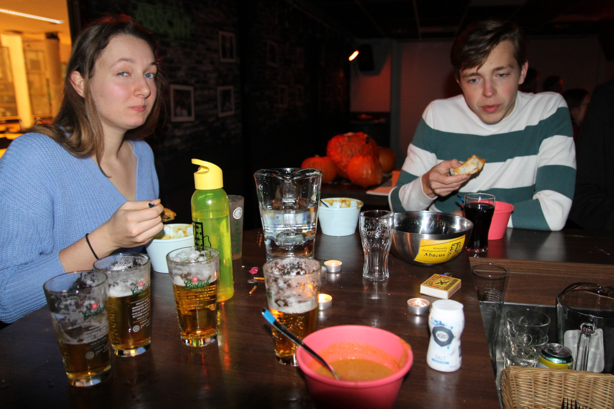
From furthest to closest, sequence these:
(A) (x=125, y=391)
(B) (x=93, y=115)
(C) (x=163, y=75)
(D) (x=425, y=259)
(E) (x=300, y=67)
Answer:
(E) (x=300, y=67) → (C) (x=163, y=75) → (B) (x=93, y=115) → (D) (x=425, y=259) → (A) (x=125, y=391)

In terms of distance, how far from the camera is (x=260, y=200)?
1.38m

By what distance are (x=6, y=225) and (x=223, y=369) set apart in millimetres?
885

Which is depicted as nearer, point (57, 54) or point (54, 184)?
point (54, 184)

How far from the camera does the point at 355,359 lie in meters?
0.73

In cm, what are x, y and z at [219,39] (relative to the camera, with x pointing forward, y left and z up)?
(394, 85, 161)

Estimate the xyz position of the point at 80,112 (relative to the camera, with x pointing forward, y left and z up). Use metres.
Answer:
(1.48, 0.83, 0.34)

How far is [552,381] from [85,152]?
1615mm

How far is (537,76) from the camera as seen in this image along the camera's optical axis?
5.28 meters

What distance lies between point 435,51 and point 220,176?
10350mm

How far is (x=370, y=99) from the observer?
10.2 meters

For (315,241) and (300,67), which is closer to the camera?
(315,241)

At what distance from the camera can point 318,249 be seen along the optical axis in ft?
4.77

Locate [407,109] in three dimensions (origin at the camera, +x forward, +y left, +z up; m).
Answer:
(10.40, -2.58, 2.43)

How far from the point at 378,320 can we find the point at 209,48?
347cm

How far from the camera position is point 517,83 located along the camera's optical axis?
1.93 m

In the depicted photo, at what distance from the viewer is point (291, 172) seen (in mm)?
1434

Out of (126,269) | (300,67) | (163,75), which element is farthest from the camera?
(300,67)

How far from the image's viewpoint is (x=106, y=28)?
1.45 metres

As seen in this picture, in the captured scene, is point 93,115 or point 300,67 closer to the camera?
point 93,115

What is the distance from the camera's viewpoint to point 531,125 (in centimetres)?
200

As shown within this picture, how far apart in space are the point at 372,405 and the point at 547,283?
1.04 m

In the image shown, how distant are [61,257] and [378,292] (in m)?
0.92
